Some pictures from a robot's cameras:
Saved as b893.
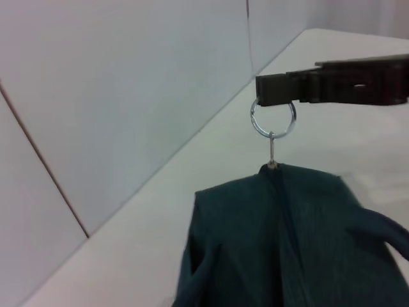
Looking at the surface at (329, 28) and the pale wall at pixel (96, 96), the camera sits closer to the pale wall at pixel (96, 96).
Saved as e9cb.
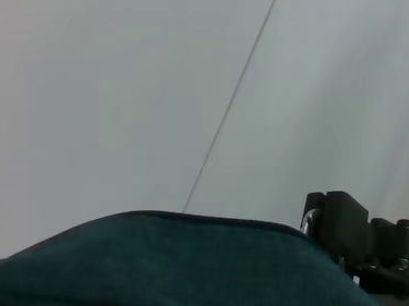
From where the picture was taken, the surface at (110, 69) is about 57 centimeters away.
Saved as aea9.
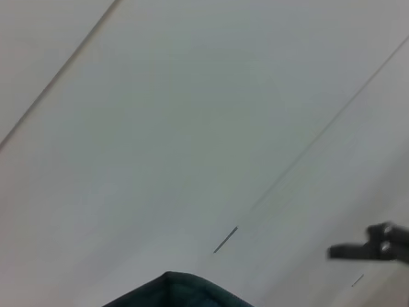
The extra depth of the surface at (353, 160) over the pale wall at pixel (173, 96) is 35 centimeters.
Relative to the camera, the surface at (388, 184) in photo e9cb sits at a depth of 131 centimeters.
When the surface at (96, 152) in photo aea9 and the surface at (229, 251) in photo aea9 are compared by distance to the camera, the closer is the surface at (96, 152) in photo aea9.
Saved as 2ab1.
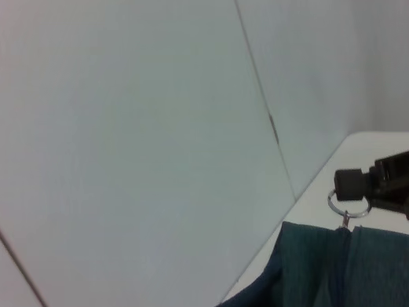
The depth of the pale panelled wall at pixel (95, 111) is 44 centimeters.
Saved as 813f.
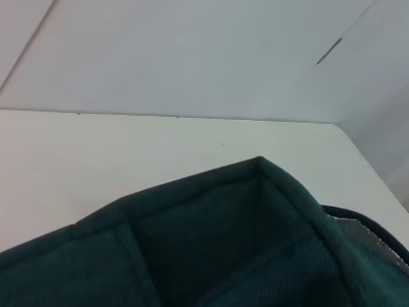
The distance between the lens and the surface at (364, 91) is 89 centimeters.
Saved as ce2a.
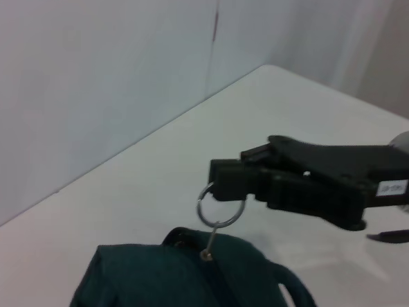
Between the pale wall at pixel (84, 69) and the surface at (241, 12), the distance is 31 centimeters.
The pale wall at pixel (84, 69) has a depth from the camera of 45 centimeters.
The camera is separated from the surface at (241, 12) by 66 centimeters.
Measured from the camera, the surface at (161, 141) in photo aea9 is 46 centimeters away.
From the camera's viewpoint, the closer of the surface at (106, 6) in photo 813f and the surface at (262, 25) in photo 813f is the surface at (106, 6) in photo 813f.
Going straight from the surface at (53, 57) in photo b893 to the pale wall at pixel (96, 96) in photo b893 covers 6 centimeters.
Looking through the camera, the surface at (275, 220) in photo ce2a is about 52 centimeters away.
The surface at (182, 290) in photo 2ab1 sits 55 centimeters from the camera.
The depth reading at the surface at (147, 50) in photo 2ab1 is 48 centimeters.
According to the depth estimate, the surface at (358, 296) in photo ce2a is 45 centimeters from the camera.
